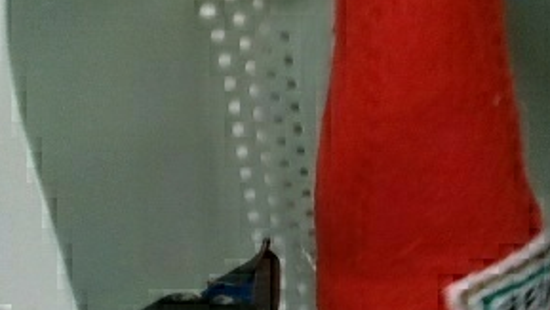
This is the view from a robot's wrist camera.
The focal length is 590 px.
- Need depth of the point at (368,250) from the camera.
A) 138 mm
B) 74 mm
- A
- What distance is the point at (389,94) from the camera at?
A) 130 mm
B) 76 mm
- A
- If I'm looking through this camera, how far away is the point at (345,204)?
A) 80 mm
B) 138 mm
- B
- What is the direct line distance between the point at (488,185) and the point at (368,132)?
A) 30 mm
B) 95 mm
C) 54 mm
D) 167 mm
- A
